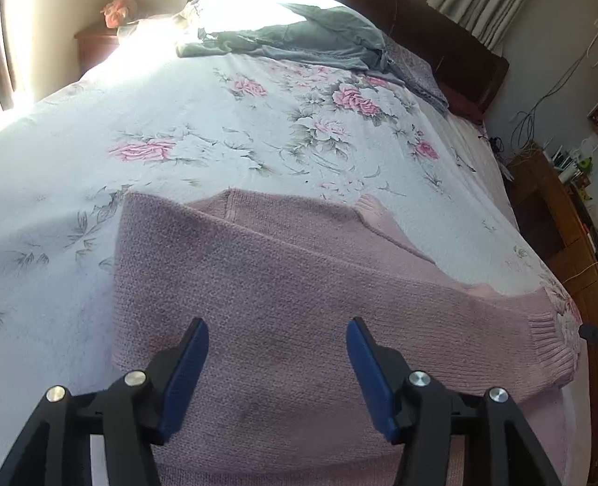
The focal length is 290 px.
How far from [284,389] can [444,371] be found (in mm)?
119

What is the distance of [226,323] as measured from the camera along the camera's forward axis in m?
0.14

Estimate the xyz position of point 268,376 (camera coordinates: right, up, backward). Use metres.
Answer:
(-0.016, -0.072, -0.143)

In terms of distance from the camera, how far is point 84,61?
36.38 inches

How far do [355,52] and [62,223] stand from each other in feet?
3.37

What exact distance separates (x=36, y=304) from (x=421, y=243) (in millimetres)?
495

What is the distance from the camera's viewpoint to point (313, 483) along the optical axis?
0.12m

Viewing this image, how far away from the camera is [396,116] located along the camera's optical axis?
767mm

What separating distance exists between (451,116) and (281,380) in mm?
1407

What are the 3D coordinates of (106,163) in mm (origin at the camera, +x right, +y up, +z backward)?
(-239, 103, -292)

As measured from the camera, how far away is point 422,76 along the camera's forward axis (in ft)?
3.61

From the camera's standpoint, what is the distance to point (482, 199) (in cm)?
69.9

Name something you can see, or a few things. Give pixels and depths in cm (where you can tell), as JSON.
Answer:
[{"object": "floral bedspread", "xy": [229, 133], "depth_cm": 46.1}, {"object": "grey garment", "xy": [300, 40], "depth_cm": 78.3}, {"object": "nightstand", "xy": [98, 40], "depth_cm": 84.9}, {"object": "pink knit sweater", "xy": [276, 283]}, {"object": "dark wooden headboard", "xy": [439, 35], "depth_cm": 111.2}]

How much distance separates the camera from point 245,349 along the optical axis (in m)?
0.14

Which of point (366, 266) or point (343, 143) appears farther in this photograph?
point (343, 143)

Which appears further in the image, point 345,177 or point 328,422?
point 345,177

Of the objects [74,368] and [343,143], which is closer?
[74,368]

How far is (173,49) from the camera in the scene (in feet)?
1.94
